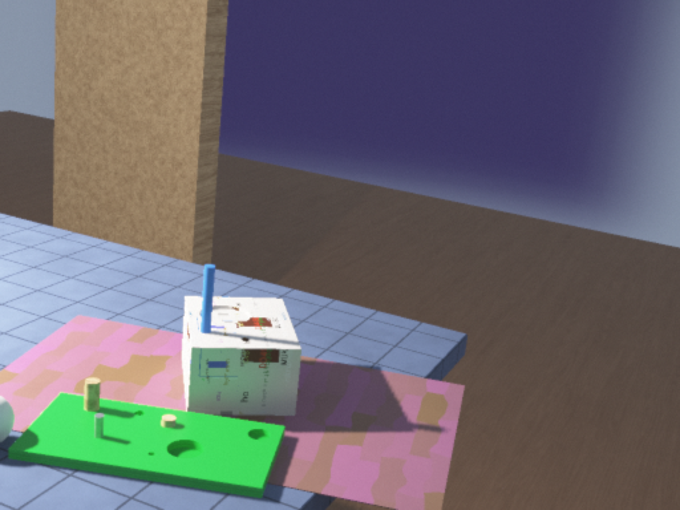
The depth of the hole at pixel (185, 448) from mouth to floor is 0.8 cm.
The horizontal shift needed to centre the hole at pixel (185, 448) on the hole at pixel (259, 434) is 6.8 cm.
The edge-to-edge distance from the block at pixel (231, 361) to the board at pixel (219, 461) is 0.9 cm.
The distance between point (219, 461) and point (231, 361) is 10.6 cm.
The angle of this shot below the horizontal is 18 deg.
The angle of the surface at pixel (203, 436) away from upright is 89 deg.
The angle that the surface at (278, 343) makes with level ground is 2 deg.
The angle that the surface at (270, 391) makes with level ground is 90 deg.
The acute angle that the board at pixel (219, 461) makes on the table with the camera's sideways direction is 7 deg.
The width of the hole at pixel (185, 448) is 3.0 cm.
